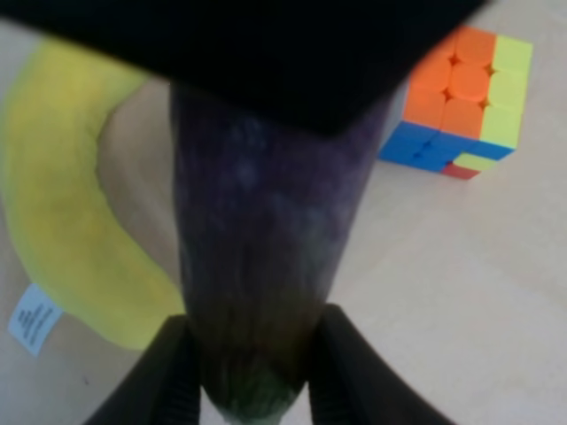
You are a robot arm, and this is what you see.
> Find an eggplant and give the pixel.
[261, 239]
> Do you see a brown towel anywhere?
No
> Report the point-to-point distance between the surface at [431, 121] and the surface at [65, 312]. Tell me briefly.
About 7.8 inches, straight-line.
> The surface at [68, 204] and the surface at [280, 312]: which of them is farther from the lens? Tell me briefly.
The surface at [68, 204] lies farther out.
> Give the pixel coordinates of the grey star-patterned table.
I'd need a view that shows the grey star-patterned table, and this one doesn't.
